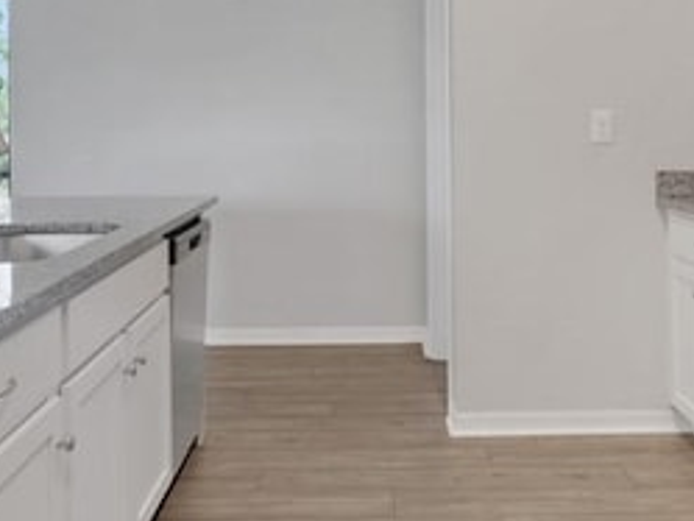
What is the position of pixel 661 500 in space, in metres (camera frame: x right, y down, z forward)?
(0.96, 0.72, 2.72)

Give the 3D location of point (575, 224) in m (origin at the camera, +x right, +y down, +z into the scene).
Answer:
(0.86, -0.14, 3.26)

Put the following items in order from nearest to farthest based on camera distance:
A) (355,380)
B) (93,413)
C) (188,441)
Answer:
(93,413) < (188,441) < (355,380)

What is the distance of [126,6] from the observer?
4.89m

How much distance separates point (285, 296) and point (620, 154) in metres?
2.34

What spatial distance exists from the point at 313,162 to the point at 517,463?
2.42 meters

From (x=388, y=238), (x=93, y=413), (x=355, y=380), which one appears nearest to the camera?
(x=93, y=413)

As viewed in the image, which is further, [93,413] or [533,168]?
[533,168]

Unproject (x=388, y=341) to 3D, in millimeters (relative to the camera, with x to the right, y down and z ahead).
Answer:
(242, 441, 5023)

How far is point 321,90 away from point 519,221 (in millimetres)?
2013

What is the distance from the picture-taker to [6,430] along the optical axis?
1.40 m

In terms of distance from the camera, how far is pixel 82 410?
5.94 feet

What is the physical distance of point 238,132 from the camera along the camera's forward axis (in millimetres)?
4974

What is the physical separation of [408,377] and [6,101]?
9.04 ft

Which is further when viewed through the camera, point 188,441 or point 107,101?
point 107,101

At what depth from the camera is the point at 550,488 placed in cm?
283

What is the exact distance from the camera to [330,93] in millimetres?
4928

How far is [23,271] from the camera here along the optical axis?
5.33ft

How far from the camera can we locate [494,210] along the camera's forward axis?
326 cm

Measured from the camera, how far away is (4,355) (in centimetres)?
136

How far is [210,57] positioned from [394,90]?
1.05m

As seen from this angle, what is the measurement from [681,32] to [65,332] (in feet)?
8.32

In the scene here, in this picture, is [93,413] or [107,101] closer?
[93,413]
